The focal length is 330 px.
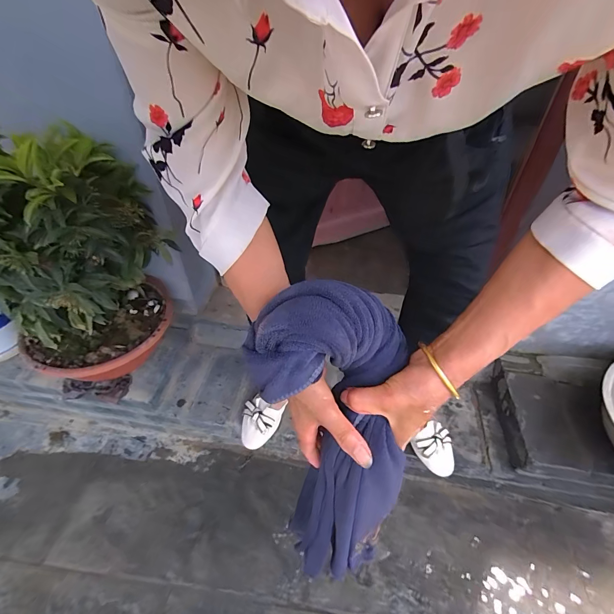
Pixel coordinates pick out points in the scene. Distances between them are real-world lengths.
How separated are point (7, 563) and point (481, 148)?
1248mm

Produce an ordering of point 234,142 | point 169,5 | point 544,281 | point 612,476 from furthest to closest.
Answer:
1. point 612,476
2. point 234,142
3. point 544,281
4. point 169,5

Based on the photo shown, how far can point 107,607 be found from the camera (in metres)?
0.71

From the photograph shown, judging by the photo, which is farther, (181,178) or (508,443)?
(508,443)

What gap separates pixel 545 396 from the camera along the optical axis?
0.83 metres

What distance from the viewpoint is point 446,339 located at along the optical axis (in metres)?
0.31

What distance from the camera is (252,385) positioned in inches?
36.89

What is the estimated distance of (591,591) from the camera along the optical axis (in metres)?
0.72

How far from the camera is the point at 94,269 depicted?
59.8cm

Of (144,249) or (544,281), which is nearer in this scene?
(544,281)

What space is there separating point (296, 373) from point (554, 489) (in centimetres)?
87.9

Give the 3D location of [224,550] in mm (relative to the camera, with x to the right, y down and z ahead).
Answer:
(-191, 566, 777)

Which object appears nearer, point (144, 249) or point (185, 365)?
point (144, 249)

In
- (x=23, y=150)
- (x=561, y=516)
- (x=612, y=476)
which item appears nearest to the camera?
(x=23, y=150)

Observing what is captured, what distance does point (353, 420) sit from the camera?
320mm

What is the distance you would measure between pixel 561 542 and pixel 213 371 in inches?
37.91

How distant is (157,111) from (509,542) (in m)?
1.04

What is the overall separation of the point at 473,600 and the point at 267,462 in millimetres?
550

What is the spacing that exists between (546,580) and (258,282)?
923 mm

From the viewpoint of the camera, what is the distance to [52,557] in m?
0.77

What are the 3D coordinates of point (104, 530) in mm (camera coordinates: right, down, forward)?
(-489, 542, 807)

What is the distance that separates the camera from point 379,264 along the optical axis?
1368mm

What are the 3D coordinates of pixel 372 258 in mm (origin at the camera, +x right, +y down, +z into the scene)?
(270, -199, 1379)
